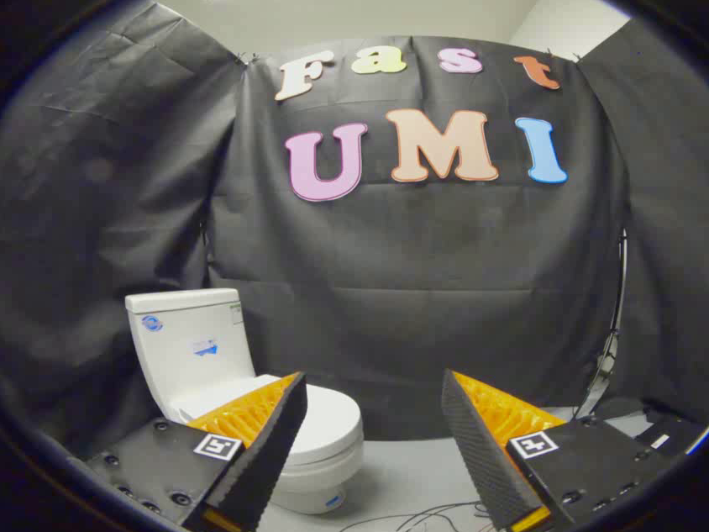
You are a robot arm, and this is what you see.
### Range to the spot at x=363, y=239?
I'd say 32.7 inches.

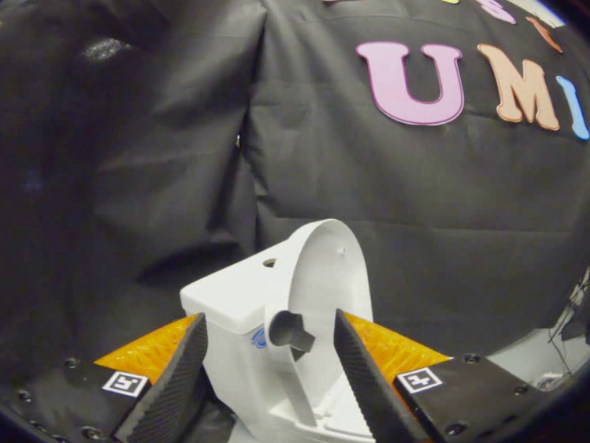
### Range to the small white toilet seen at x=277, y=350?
I'd say 9.0 inches.

